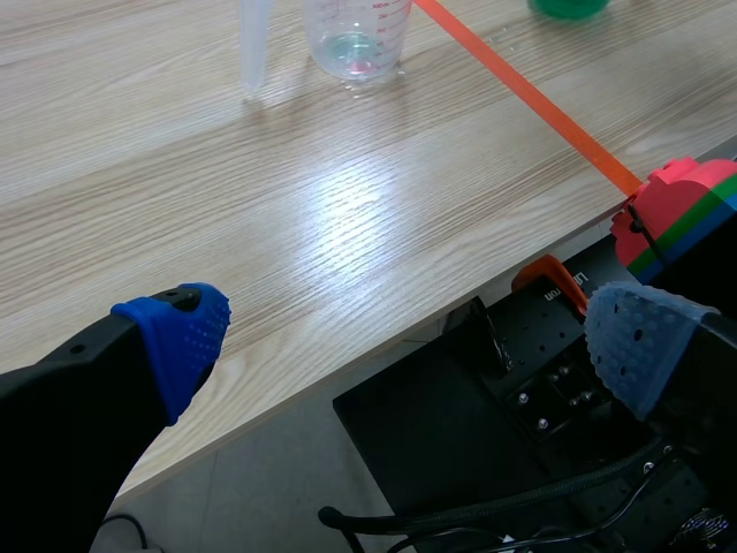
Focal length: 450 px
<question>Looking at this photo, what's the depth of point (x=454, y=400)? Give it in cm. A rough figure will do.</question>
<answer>47 cm</answer>
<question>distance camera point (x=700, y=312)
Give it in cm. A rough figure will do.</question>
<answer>8 cm</answer>
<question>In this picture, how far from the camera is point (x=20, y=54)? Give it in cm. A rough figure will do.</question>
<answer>35 cm</answer>
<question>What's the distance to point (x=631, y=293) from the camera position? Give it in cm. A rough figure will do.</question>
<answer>10 cm</answer>
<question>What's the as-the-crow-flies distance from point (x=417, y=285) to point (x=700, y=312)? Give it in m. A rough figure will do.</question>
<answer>0.19 m</answer>
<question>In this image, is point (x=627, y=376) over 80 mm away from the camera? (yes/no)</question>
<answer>Yes</answer>
